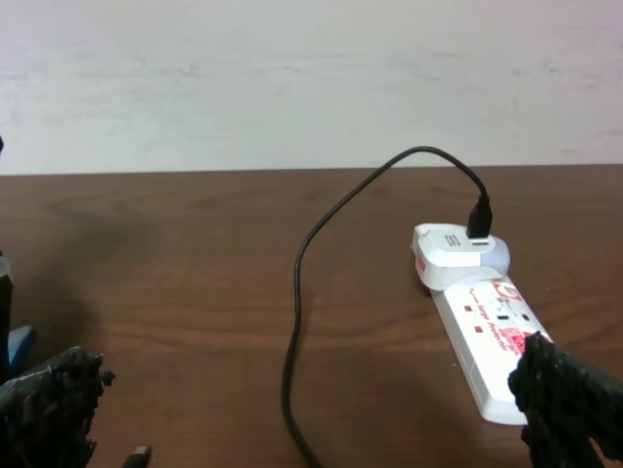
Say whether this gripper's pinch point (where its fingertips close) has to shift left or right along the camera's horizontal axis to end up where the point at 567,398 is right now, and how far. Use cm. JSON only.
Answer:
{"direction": "right", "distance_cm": 5.1}

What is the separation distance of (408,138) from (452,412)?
0.40 meters

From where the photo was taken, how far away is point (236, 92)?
21.78 inches

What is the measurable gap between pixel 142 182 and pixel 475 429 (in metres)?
0.51

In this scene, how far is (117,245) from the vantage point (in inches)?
17.93

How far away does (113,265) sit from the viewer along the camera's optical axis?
42.2 cm

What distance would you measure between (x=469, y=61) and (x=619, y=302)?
334 mm

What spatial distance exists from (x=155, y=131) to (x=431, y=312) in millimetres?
442

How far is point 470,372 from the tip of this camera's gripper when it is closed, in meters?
0.23

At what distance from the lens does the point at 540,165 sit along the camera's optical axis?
1.983 ft

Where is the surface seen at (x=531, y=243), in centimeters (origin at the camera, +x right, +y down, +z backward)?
(22.5, 1.0, -43.6)

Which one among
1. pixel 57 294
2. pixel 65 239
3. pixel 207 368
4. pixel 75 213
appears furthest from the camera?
pixel 75 213

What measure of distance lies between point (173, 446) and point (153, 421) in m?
0.02

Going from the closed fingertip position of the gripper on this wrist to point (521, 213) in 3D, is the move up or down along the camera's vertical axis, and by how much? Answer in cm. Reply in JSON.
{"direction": "up", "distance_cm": 5.8}

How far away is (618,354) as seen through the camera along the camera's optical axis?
1.018ft

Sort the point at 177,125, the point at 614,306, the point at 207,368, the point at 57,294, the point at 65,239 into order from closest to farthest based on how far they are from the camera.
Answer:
the point at 207,368
the point at 614,306
the point at 57,294
the point at 65,239
the point at 177,125

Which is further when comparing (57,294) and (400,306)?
(57,294)

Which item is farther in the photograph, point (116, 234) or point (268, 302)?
point (116, 234)

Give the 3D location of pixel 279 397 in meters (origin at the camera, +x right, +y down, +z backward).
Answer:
(-0.022, 0.111, -0.286)

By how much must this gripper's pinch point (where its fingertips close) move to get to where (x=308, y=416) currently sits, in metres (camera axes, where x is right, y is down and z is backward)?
(0.001, 0.084, -0.178)

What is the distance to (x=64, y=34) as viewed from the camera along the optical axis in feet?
1.67

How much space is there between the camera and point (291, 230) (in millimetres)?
469

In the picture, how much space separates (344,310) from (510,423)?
144mm

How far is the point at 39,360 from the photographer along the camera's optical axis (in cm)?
31.7

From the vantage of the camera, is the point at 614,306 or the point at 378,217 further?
the point at 378,217

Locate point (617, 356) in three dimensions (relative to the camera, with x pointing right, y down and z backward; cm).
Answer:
(22.0, 8.8, -30.8)

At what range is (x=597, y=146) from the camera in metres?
0.60
